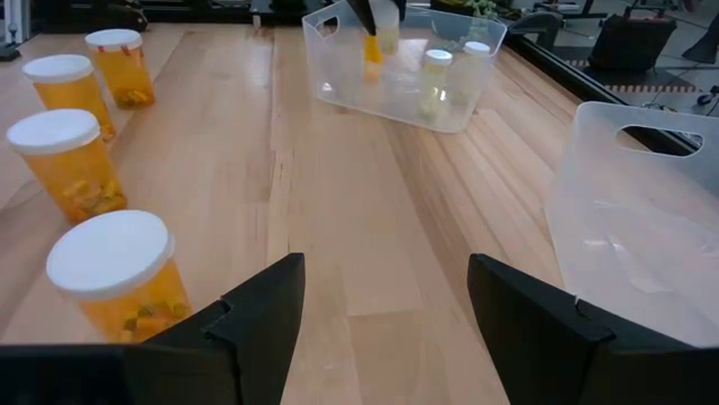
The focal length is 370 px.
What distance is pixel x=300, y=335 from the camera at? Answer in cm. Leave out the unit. 20.4
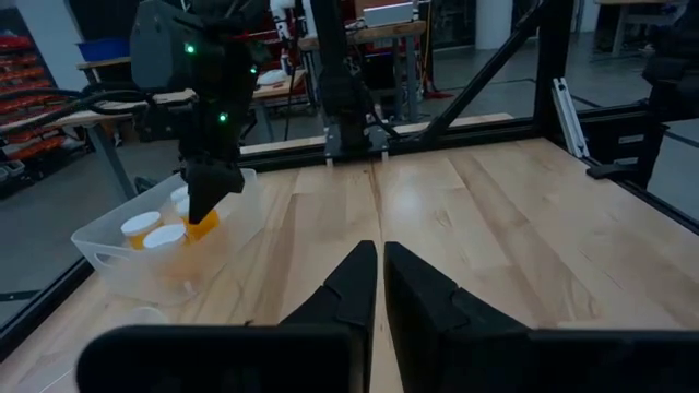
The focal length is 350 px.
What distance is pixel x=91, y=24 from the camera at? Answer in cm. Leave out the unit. 438.0
